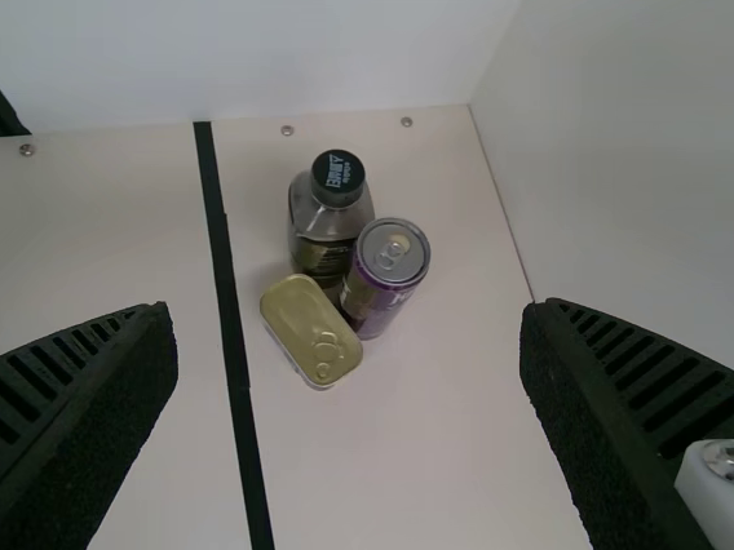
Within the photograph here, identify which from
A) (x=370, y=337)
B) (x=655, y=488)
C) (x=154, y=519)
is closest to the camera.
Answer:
(x=655, y=488)

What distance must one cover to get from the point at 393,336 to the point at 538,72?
291 millimetres

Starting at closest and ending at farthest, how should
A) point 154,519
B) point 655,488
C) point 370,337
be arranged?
1. point 655,488
2. point 154,519
3. point 370,337

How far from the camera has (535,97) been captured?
0.494 metres

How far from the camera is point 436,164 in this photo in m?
0.586

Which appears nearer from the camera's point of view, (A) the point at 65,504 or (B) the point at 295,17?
(A) the point at 65,504

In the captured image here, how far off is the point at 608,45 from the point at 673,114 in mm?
89

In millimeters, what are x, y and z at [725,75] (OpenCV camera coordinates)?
(221, -123, 304)

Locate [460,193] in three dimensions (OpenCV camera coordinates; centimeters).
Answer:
(10.7, -9.3, 57.7)

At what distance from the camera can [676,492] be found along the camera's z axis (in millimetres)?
61

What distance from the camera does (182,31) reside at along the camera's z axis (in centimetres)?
44.8

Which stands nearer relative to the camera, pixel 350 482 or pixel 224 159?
pixel 350 482

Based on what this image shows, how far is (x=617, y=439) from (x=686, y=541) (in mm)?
16

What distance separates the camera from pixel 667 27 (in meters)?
0.339

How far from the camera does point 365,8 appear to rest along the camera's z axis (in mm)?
464

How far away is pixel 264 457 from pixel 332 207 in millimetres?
227

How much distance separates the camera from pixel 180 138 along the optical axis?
21.42 inches

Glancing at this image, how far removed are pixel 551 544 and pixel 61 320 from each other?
484 mm

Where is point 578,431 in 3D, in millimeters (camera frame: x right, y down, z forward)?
(35, 26, 83)

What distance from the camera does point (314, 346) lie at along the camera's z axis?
437mm

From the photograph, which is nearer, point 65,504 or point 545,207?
point 65,504

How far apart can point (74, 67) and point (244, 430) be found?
35.5 cm

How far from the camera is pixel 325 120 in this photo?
0.583m
